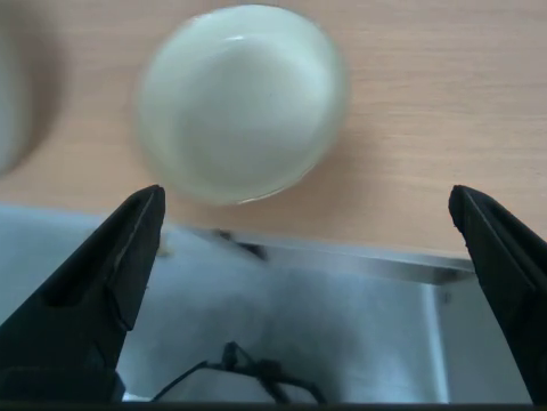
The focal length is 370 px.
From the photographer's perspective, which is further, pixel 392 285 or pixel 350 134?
pixel 392 285

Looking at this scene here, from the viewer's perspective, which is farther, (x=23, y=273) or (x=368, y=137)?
(x=23, y=273)

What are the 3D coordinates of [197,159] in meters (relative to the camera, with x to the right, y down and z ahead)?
(-0.047, -0.029, 0.231)

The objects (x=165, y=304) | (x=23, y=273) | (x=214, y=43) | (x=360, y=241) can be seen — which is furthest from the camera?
(x=165, y=304)

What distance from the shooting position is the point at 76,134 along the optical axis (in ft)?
0.847

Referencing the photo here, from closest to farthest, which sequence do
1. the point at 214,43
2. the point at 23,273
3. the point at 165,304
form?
the point at 214,43 < the point at 23,273 < the point at 165,304

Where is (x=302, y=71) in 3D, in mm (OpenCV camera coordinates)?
(19, -85, 236)

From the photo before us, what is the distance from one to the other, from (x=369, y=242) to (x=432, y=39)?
5.23 inches

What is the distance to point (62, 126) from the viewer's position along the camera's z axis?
0.865 feet

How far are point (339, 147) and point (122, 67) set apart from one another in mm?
170

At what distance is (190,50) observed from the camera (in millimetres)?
260

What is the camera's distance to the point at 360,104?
21.9cm

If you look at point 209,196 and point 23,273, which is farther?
point 23,273

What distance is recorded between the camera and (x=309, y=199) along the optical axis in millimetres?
207

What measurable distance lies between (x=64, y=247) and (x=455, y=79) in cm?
83.8

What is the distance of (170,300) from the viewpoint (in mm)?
1018

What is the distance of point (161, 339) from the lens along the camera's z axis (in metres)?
1.004

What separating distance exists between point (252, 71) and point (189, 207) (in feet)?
0.322

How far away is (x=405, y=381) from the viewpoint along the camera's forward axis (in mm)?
864

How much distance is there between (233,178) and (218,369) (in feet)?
2.152

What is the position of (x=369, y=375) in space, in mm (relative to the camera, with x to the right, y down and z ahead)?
(231, 406, 884)

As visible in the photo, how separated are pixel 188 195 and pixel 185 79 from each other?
0.282 ft

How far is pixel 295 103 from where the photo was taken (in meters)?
0.229
